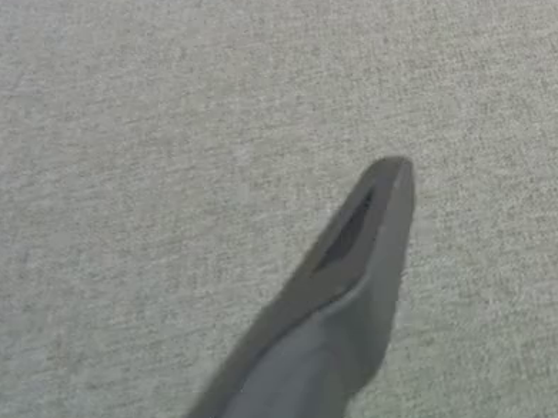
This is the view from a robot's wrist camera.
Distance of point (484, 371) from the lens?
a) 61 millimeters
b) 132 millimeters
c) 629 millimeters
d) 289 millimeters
b) 132 millimeters
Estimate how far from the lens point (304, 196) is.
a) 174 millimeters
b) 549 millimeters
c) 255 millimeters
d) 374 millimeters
a) 174 millimeters
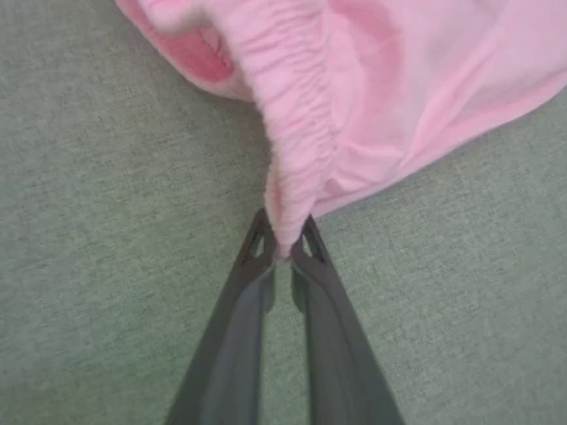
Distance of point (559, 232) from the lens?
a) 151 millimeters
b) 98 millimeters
a) 151 millimeters
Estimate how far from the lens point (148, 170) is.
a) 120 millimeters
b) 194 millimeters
a) 120 millimeters
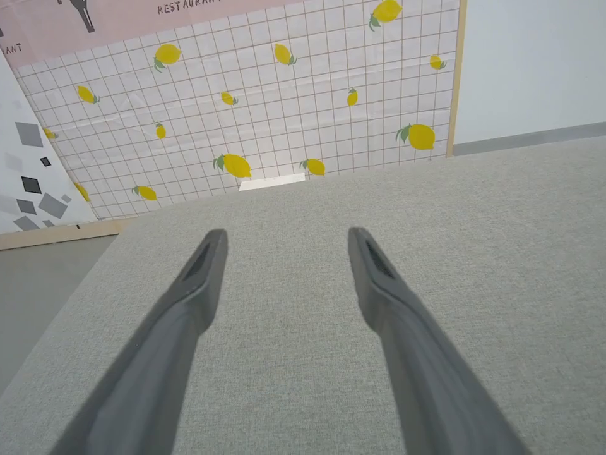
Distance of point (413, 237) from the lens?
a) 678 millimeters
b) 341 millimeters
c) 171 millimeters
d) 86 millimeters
b) 341 millimeters
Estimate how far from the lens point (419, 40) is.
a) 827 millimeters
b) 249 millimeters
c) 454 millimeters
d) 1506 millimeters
a) 827 millimeters
